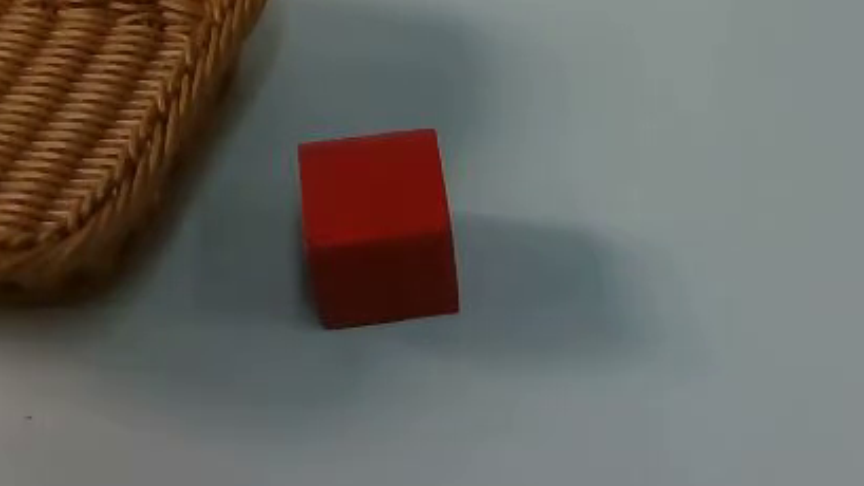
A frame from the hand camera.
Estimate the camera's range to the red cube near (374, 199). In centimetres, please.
It's 43 centimetres away.
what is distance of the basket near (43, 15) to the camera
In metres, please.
Approximately 0.55 metres.
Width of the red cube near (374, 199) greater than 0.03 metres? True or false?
true
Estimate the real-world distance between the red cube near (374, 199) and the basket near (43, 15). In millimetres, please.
Best guess: 209 millimetres.
